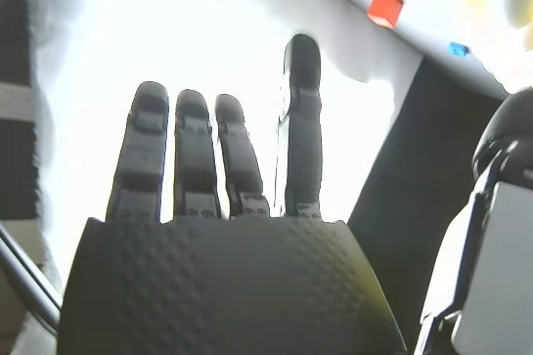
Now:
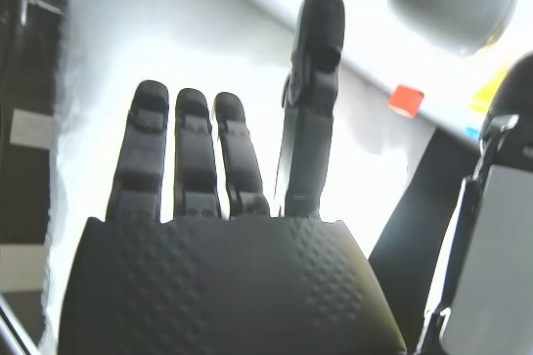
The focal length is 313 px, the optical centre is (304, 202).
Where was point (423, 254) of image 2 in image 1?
[416, 189]
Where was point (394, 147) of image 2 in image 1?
[381, 76]
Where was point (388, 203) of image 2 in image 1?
[378, 138]
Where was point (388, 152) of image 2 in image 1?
[375, 81]
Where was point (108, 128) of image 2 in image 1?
[84, 44]
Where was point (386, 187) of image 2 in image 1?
[375, 119]
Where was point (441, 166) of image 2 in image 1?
[430, 98]
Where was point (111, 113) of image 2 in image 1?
[85, 29]
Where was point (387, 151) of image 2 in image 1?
[374, 80]
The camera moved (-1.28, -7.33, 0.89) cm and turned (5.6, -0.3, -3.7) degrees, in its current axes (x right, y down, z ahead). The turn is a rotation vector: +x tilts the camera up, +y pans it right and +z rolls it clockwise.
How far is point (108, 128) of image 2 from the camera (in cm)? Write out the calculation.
In image 1: (84, 44)
Lens distortion: too large to triangulate
Depth ≈ 33.1 cm
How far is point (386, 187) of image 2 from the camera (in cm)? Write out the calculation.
In image 1: (375, 119)
Lens distortion: small
With the camera's turn undone = (375, 119) rotated by (-5.6, 0.3, 3.7) degrees = (379, 156)
Shift in y = 156 - 187 = -31 px
Pixels from centre = 156 - 202 = -46 px
Depth = (focal length × move down - pixels from centre × move ahead) / shift = (313 × (-7.33) - (-46) × 0.89) / (-31) = (-2294.29 - (-40.94)) / (-31) = -2253.35 / (-31) = 72.7 cm
